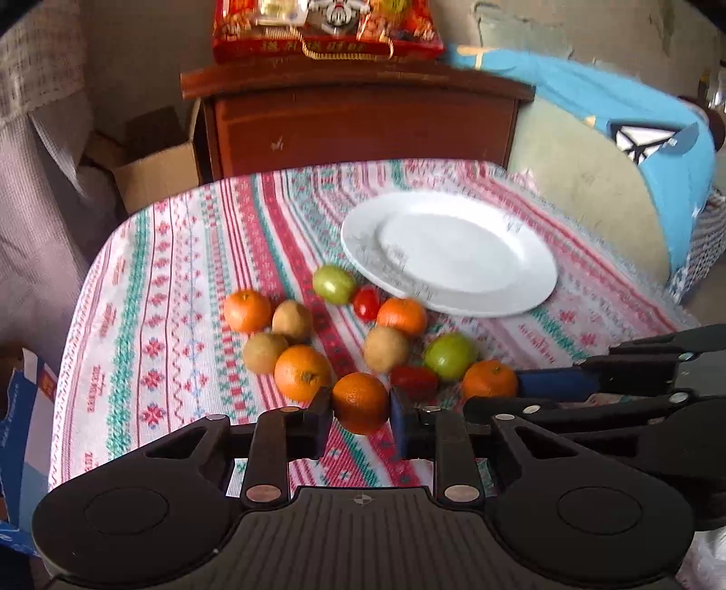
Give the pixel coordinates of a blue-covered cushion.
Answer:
[635, 135]

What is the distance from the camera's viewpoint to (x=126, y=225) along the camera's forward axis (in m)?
0.30

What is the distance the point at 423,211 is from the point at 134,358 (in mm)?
314

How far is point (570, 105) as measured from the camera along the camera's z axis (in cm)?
35.7

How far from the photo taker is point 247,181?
0.34m

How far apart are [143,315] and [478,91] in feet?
1.59

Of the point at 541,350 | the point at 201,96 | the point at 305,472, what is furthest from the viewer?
the point at 201,96

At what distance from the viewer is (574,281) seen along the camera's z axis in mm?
293

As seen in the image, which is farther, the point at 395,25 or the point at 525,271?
the point at 395,25

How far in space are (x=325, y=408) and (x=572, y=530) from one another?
0.10 metres

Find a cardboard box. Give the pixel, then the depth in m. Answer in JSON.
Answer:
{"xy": [154, 172], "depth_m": 0.381}

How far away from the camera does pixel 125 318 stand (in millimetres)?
229

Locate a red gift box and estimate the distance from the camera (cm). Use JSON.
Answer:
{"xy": [327, 32], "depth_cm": 41.2}

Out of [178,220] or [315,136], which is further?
[315,136]

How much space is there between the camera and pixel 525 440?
0.08 metres

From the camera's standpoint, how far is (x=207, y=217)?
0.33 metres

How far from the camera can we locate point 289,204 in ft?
1.17

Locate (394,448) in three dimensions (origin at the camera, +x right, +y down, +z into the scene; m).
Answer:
(0.016, 0.072, 0.172)

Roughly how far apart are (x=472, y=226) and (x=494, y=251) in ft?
0.16

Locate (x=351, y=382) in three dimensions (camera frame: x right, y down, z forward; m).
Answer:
(-0.006, 0.029, 0.144)
